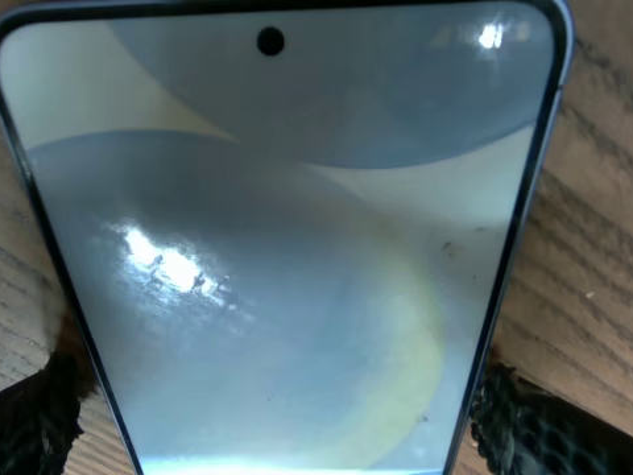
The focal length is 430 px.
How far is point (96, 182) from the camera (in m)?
0.068
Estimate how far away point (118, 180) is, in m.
0.068
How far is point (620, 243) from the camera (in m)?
0.080
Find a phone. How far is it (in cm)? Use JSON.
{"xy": [277, 149], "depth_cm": 6.5}
